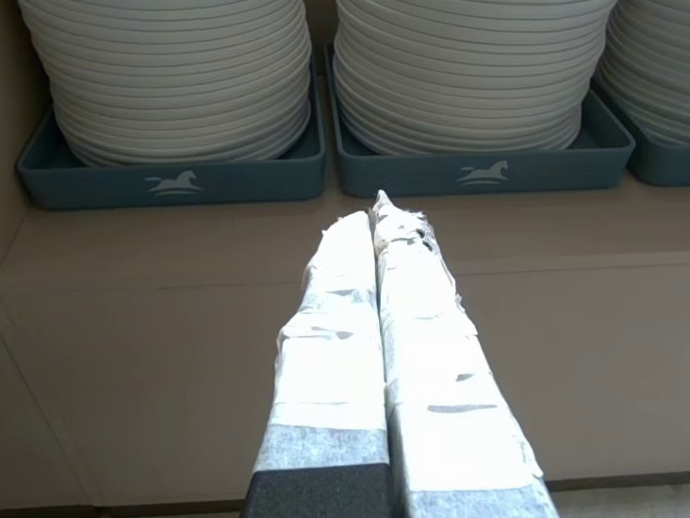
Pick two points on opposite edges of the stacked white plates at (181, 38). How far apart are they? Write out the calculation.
Physical size ≈ 22.0 cm
Edges: (33, 42), (309, 36)
Size in pixels = √((309 − 33)² + (42 − 36)²) = 276 px
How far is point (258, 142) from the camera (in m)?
0.517
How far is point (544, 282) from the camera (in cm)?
48.2
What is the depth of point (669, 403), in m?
0.604
